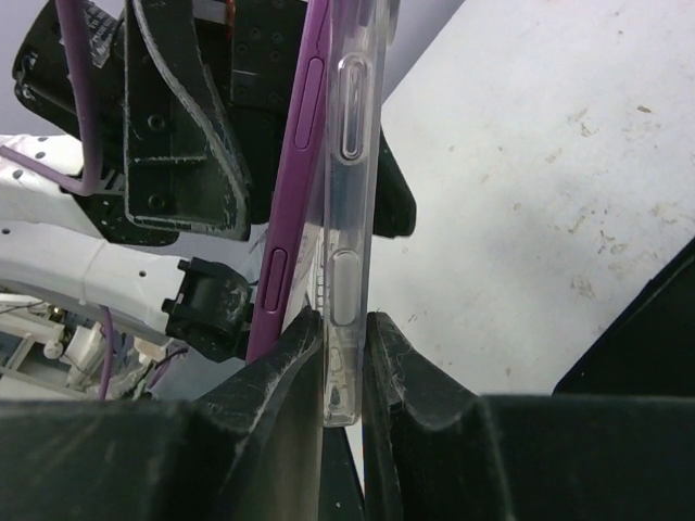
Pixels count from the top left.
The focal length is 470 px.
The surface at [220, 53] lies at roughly 187 mm from the camera.
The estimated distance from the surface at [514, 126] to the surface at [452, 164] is 72 mm.
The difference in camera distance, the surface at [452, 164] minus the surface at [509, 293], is 132 mm.
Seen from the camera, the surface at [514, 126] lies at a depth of 431 mm.
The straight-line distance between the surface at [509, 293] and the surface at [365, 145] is 270 mm.
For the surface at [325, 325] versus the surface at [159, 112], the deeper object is the surface at [159, 112].
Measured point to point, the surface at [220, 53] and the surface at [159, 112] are 37 mm apart.
